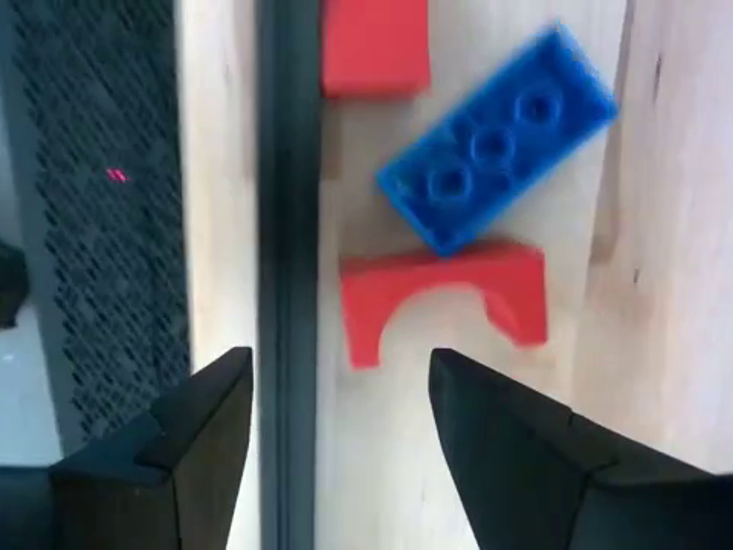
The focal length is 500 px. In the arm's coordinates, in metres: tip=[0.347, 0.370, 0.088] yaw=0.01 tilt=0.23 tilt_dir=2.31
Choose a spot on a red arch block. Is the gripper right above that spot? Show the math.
Red arch block: at (446, 271)
Spot straight below the gripper: (351, 316)
Offset right in the picture ≈ 0.028 m
Offset up in the picture ≈ 0.015 m
Picture right, in the arm's axes = (cos(yaw), sin(yaw)) = (cos(0.01), sin(0.01)) = (1.000, 0.010)
Picture up, in the arm's axes = (-sin(yaw), cos(yaw)) = (-0.010, 1.000)
Move = offset right × picture right + offset up × picture up = 0.028 × (1.000, 0.010) + 0.015 × (-0.010, 1.000) = (0.028, 0.015) m
Target = tip + move = (0.347, 0.370) + (0.028, 0.015) = (0.375, 0.385) m
Distance to move = √(0.028² + 0.015²) = 0.032 m
Lined up (within 0.02 m)? 0.032 ≥ 0.02, so no
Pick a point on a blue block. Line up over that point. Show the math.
Blue block: at (497, 138)
Spot straight below the gripper: (351, 316)
Offset right in the picture ≈ 0.042 m
Offset up in the picture ≈ 0.054 m
Picture right, in the arm's axes = (cos(yaw), sin(yaw)) = (cos(0.01), sin(0.01)) = (1.000, 0.010)
Picture up, in the arm's axes = (-sin(yaw), cos(yaw)) = (-0.010, 1.000)
Move = offset right × picture right + offset up × picture up = 0.042 × (1.000, 0.010) + 0.054 × (-0.010, 1.000) = (0.041, 0.054) m
Target = tip + move = (0.347, 0.370) + (0.041, 0.054) = (0.388, 0.424) m
Distance to move = √(0.041² + 0.054²) = 0.068 m
Lined up before the move (within 0.02 m)? 0.068 ≥ 0.02, so no
